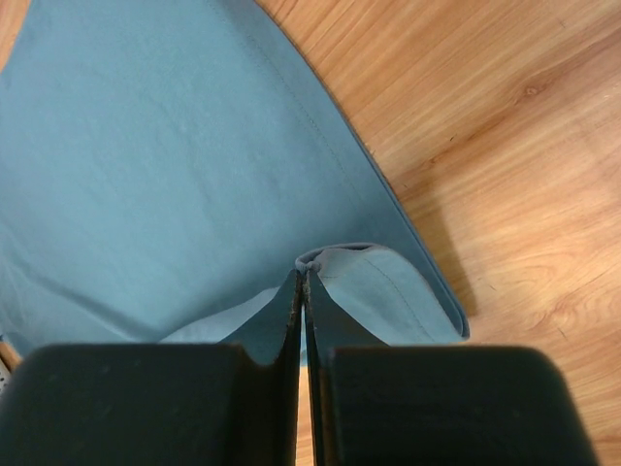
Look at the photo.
1. Relative to the camera, is the point at column 146, row 165 farther off than the point at column 338, row 119?
Yes
2. Which of the point at column 70, row 324 and the point at column 190, row 78 is at the front, depth-wise?
The point at column 190, row 78
3. what is distance of the point at column 339, row 202 to the camera
23.6 cm
4. Does the point at column 534, row 150 sit beyond the 8 cm mark from the camera?
Yes
5. depth from camera for the point at column 56, row 141
35.5 cm
6. In the actual world, the point at column 56, row 141 is how far from the point at column 190, row 78?
18.6 cm
